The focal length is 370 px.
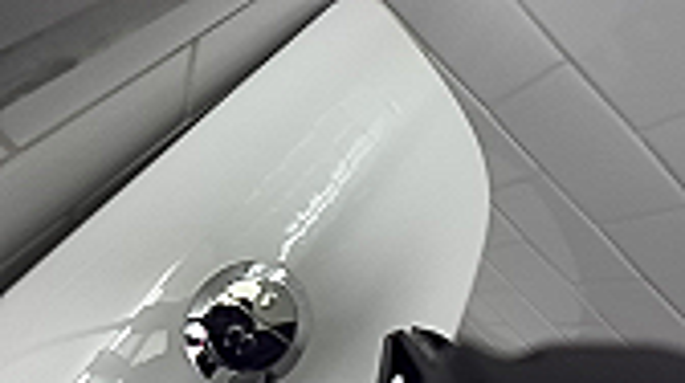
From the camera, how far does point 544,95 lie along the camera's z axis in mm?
291

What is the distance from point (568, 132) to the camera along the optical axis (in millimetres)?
298

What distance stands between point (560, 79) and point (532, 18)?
5.1 cm

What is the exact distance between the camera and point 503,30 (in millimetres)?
276

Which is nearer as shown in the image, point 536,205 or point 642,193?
point 642,193

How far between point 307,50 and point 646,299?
0.41m

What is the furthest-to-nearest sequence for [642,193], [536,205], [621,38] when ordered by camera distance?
[536,205] → [642,193] → [621,38]

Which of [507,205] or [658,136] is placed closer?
[658,136]

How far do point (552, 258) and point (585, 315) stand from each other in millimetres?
104

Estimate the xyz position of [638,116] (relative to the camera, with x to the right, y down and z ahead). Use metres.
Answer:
(0.216, -0.062, 0.261)

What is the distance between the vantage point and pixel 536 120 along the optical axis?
1.009 ft

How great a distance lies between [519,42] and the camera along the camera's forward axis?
275 mm

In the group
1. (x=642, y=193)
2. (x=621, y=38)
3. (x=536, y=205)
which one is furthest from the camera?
(x=536, y=205)

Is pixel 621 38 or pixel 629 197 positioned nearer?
pixel 621 38

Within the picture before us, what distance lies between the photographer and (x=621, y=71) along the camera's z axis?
0.25 m

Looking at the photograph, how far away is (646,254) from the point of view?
33.3 cm

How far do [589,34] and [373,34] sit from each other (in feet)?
0.48

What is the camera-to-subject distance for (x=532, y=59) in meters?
0.28

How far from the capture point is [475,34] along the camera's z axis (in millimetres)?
289

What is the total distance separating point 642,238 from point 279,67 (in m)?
0.34

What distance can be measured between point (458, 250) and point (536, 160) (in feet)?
0.50

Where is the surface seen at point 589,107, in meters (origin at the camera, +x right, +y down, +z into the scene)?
(0.191, -0.072, 0.277)

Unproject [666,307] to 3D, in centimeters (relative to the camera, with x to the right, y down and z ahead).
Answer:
(32.6, 10.5, 36.1)
